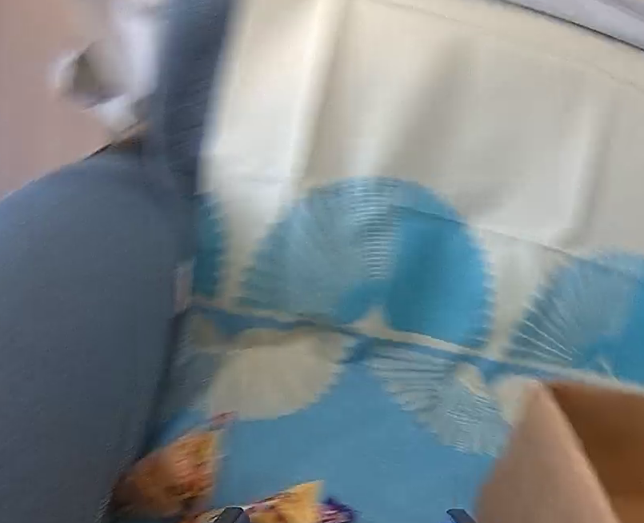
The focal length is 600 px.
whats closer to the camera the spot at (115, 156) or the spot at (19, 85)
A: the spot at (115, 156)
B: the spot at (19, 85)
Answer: A
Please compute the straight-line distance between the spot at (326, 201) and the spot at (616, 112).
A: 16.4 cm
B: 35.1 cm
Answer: B
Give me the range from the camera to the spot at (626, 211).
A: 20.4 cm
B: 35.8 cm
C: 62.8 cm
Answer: C
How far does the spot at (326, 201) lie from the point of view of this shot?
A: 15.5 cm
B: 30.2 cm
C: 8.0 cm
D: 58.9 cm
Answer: D
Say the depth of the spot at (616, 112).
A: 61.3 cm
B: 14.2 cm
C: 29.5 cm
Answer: A
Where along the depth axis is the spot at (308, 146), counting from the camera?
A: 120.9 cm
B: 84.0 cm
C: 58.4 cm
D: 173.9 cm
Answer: C
